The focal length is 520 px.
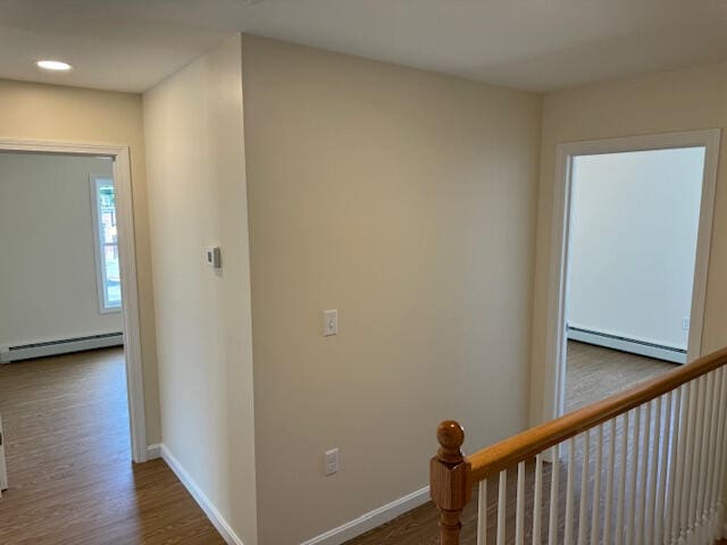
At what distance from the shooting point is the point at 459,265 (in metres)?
3.02

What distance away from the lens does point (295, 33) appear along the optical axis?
2078 mm

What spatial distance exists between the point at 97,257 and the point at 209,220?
4.17 meters

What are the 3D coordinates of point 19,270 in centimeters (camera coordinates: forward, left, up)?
(551, 363, 2)

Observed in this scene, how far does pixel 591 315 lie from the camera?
6379 millimetres

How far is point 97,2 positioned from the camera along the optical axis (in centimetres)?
176

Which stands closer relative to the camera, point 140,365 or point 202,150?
point 202,150

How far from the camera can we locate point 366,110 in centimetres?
250

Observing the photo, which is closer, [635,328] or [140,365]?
[140,365]

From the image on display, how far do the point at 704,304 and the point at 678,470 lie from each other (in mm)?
948

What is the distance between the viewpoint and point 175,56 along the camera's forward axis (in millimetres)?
2404

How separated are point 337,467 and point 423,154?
1.67m

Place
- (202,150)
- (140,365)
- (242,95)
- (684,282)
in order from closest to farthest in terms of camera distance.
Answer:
(242,95) < (202,150) < (140,365) < (684,282)

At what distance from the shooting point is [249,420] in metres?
2.35

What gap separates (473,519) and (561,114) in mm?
2448

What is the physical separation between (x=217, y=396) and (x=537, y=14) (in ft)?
7.25

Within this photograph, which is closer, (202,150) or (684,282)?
(202,150)

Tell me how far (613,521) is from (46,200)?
19.3ft

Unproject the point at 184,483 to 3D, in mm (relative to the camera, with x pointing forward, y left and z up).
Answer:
(3205, 1099, -1294)

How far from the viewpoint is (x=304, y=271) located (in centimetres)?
237

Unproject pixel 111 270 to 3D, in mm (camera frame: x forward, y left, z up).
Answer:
(6172, 2976, 20)

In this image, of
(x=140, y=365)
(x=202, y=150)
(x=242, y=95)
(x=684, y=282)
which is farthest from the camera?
(x=684, y=282)

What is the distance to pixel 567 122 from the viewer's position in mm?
3193
